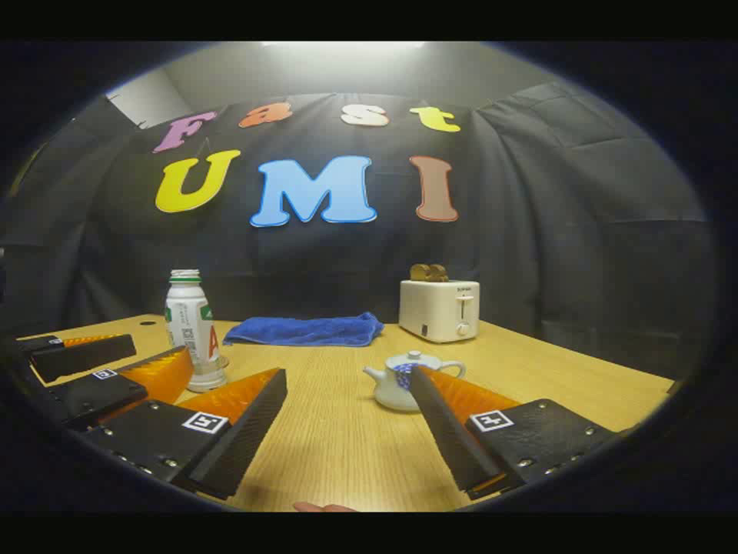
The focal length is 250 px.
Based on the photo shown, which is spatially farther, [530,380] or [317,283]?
[317,283]

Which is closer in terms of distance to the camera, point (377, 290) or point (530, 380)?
point (530, 380)

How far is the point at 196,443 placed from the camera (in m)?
0.045

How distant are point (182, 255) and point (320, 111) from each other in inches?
33.61

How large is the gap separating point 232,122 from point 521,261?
125.9cm

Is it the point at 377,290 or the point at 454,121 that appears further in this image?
the point at 454,121

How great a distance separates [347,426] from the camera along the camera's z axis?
0.702 ft

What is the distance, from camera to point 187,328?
22.4 cm

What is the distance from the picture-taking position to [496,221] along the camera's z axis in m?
0.772

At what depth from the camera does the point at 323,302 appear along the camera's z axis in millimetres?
714

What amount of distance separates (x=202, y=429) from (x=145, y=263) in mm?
875

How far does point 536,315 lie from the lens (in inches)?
25.84

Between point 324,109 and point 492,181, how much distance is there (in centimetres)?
75.7

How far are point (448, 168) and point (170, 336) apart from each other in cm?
95.0

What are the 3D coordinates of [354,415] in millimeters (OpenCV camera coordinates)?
(-11, 177, 239)

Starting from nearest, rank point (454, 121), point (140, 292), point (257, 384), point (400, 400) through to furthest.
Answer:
point (257, 384), point (400, 400), point (140, 292), point (454, 121)

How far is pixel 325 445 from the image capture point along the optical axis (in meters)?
0.178

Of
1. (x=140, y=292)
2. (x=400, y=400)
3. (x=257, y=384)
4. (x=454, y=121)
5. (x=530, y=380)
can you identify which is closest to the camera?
(x=257, y=384)

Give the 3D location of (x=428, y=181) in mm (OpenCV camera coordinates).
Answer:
(212, -367, 768)

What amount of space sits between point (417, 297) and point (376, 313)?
0.192 m

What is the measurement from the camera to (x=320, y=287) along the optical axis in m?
0.706

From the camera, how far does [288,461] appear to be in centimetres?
14.5

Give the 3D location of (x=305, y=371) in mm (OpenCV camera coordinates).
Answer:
(-99, 174, 363)
